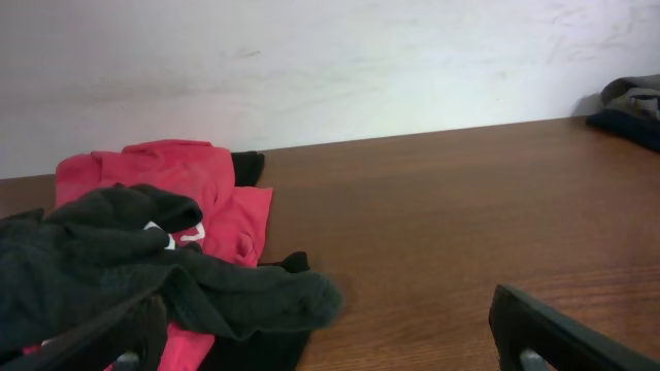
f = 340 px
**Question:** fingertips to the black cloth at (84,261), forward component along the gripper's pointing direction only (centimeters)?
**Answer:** 12 cm

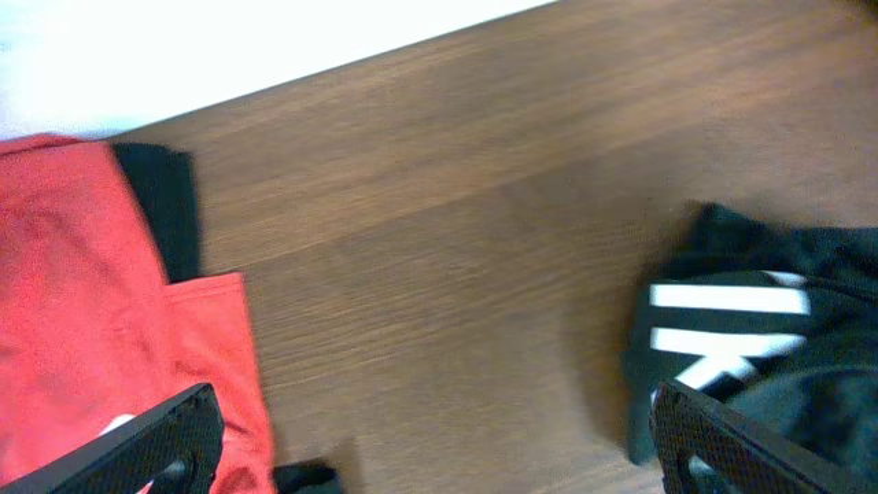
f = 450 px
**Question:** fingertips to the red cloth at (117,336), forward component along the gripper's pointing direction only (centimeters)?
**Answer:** 20 cm

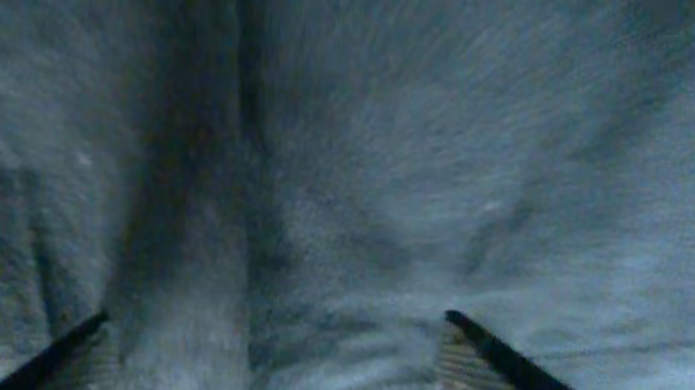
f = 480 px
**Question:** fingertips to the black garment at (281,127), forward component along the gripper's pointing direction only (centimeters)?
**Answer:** 1 cm

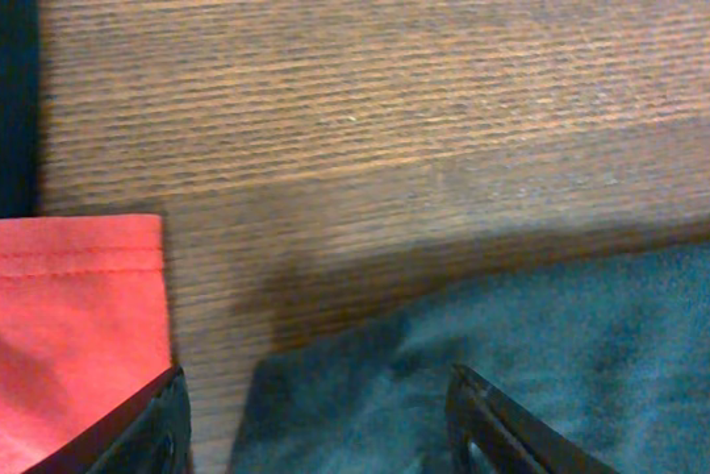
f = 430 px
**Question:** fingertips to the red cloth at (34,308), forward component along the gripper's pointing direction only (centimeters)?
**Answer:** 2 cm

